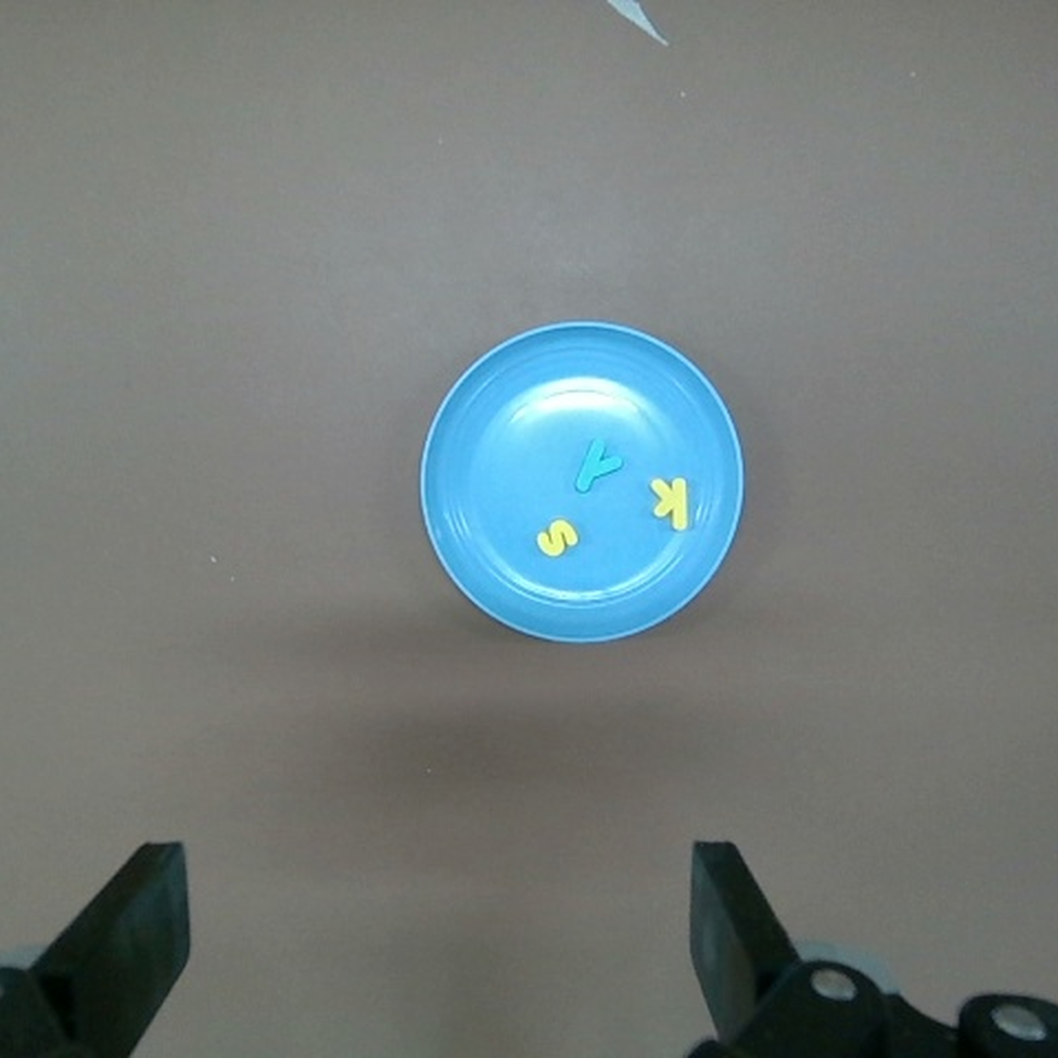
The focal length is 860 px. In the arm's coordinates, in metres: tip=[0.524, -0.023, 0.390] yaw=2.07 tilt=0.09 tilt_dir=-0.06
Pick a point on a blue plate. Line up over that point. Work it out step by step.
Blue plate: pixel (585, 461)
Where the gripper would land: (510, 535)
Offset right in the picture ≈ 0.048 m
Offset up in the picture ≈ 0.046 m
Picture right, in the arm's axes = (cos(yaw), sin(yaw)) = (cos(2.07), sin(2.07)) = (-0.479, 0.878)
Picture up, in the arm's axes = (-sin(yaw), cos(yaw)) = (-0.878, -0.479)
Move = offset right × picture right + offset up × picture up = 0.048 × (-0.479, 0.878) + 0.046 × (-0.878, -0.479) = (-0.063, 0.020) m
Goal = tip + move = (0.524, -0.023) + (-0.063, 0.020) = (0.461, -0.003) m
Distance to move = √((-0.063)² + 0.020²) = 0.066 m
Lined up already (within 0.02 m)? 0.066 ≥ 0.02, so no
